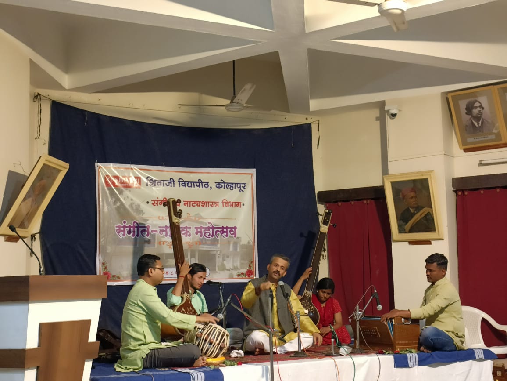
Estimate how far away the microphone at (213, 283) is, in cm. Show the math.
Edges: (206, 282), (222, 284)
Real size parallel to the image plane ≈ 16.5 cm
Size in pixels = √((222 − 206)² + (284 − 282)²) = 16 px
Focal length ≈ 580 px
Distance from the camera = focal length × real size ÷ size in pixels = 580 × 16.5 ÷ 16 = 598.1 cm
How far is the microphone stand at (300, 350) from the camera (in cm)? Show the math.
Edges: (298, 311), (293, 357)
Real size parallel to the image plane ≈ 41.4 cm
Size in pixels = √((298 − 293)² + (357 − 311)²) = 46 px
Distance from the camera = focal length × real size ÷ size in pixels = 580 × 41.4 ÷ 46 = 522.0 cm
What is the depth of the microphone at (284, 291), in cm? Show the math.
Edges: (280, 280), (287, 299)
Real size parallel to the image plane ≈ 15.7 cm
Size in pixels = √((287 − 280)² + (299 − 280)²) = 20 px
Distance from the camera = focal length × real size ÷ size in pixels = 580 × 15.7 ÷ 20 = 455.3 cm
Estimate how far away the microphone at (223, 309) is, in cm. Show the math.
Edges: (231, 295), (218, 320)
Real size parallel to the image plane ≈ 23.5 cm
Size in pixels = √((231 − 218)² + (320 − 295)²) = 28 px
Distance from the camera = focal length × real size ÷ size in pixels = 580 × 23.5 ÷ 28 = 486.8 cm
